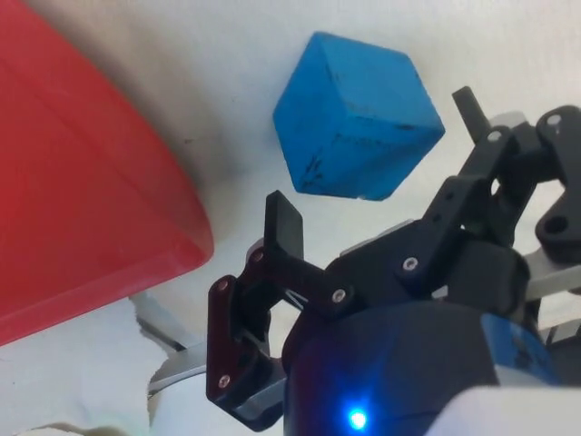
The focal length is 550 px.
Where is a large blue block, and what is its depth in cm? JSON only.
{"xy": [357, 114], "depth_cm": 20.9}
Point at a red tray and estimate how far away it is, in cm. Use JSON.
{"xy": [82, 190], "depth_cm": 27.7}
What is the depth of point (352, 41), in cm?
23.9
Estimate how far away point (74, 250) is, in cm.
31.6
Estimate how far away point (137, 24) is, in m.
0.21
